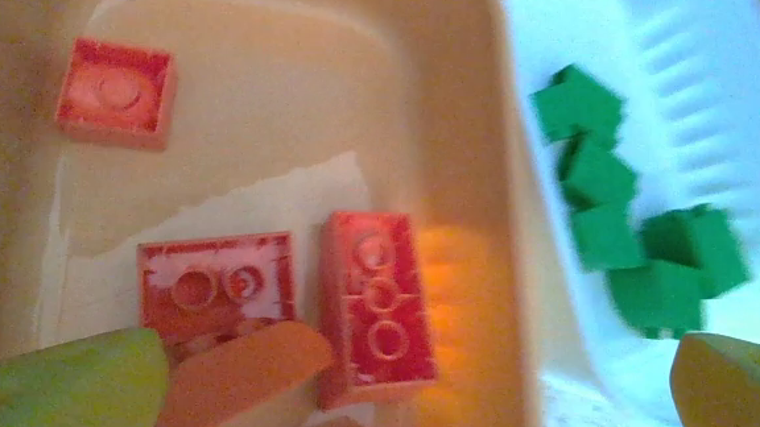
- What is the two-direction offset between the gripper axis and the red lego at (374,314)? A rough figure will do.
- left 1 cm, down 5 cm
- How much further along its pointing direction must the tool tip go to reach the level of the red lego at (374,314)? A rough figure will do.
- about 7 cm
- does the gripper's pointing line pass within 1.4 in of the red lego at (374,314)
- no
